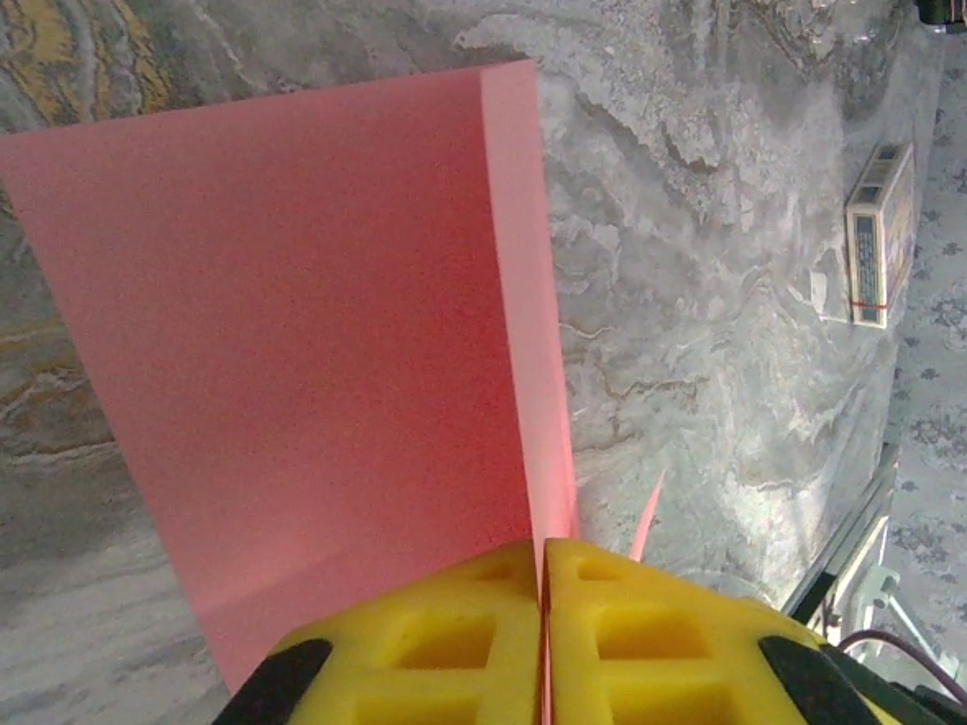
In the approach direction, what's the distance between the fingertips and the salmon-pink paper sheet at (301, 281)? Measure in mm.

I'd say 26 mm.

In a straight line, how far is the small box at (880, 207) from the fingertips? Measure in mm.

approx 307 mm

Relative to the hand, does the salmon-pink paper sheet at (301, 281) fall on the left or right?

It's left for the salmon-pink paper sheet at (301, 281).

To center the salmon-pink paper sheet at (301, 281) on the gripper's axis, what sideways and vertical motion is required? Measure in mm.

Go 38 mm left and 35 mm up.

